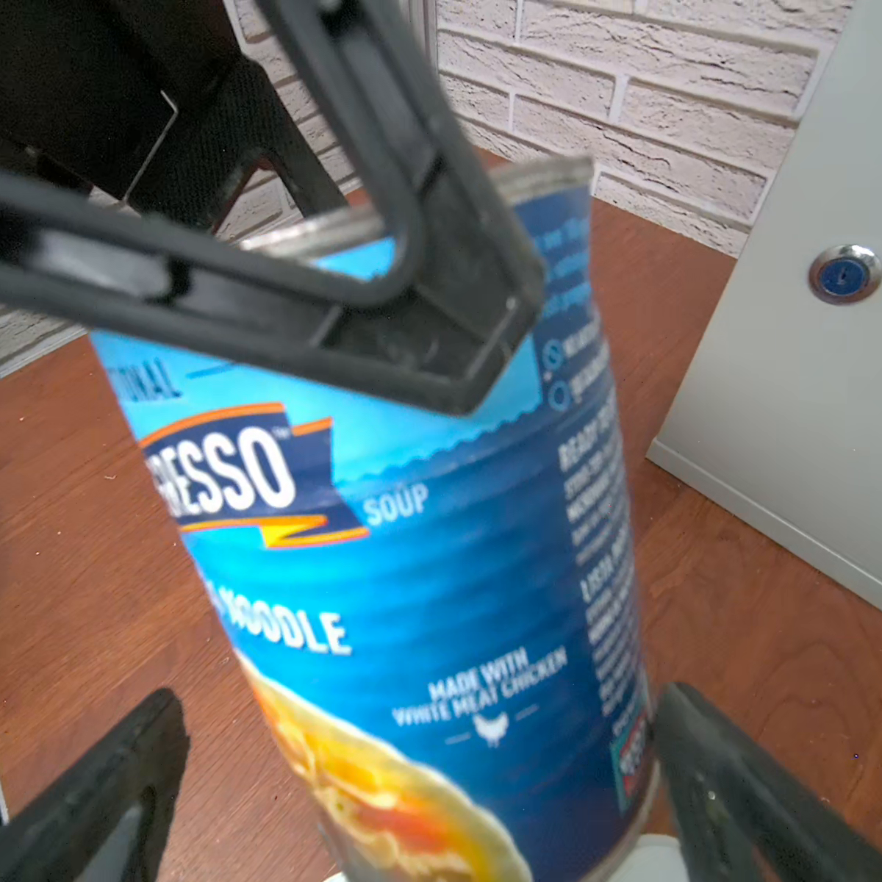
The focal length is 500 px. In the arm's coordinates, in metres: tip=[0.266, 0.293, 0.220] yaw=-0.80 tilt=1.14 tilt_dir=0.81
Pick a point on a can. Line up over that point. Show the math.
Can: pixel (429, 581)
Where the gripper would land: (411, 713)
Gap right in the picture ~ 0.007 m
Gap up in the picture ~ 0.004 m
Picture right, in the arm's axes = (cos(yaw), sin(yaw)) = (cos(-0.80), sin(-0.80)) = (0.697, -0.717)
Picture up, in the arm's axes = (-sin(yaw), cos(yaw)) = (0.717, 0.697)
Move = gap right * picture right + gap up * picture up = 0.007 * (0.697, -0.717) + 0.004 * (0.717, 0.697) = (0.008, -0.002) m
Goal = tip + move = (0.266, 0.293) + (0.008, -0.002) = (0.274, 0.291) m
Distance to move = sqrt(0.008**2 + (-0.002)**2) = 0.008 m
Lined up already (within 0.02 m)? 0.008 < 0.02, so yes
